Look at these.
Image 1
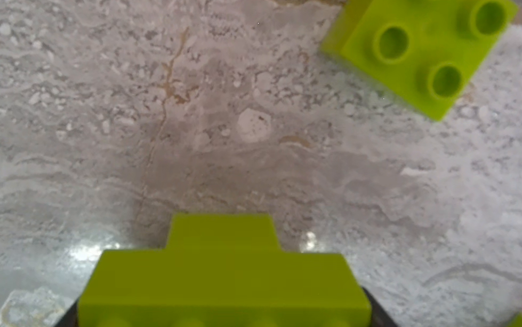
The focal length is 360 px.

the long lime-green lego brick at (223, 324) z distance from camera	3.3 inches.
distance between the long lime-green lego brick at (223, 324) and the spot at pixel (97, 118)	2.5 inches.
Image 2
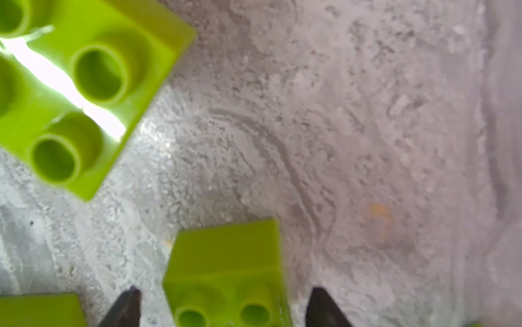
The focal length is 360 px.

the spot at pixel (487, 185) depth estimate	4.2 inches.
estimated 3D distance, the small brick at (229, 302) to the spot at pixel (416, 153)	2.4 inches.
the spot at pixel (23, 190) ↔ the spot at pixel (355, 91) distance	4.1 inches.
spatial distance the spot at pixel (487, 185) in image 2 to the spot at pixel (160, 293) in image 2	4.1 inches.
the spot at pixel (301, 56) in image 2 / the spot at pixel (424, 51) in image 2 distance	1.2 inches.
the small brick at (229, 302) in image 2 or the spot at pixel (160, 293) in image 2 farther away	The spot at pixel (160, 293) in image 2.
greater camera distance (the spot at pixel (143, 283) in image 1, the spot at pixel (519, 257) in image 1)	The spot at pixel (519, 257) in image 1.
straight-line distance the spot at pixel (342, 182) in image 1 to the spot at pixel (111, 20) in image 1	3.3 inches.
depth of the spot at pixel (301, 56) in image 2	3.5 inches.
